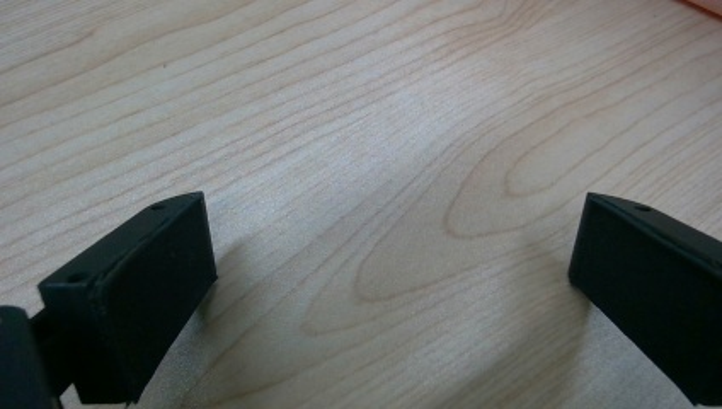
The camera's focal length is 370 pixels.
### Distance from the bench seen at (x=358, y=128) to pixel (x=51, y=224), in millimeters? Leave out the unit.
116

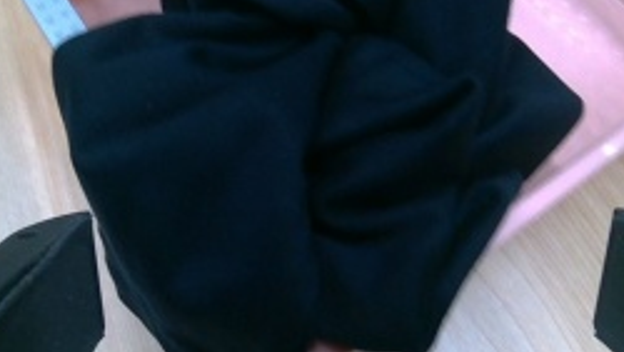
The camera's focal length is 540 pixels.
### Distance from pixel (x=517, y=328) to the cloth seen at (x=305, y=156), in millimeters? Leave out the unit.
139

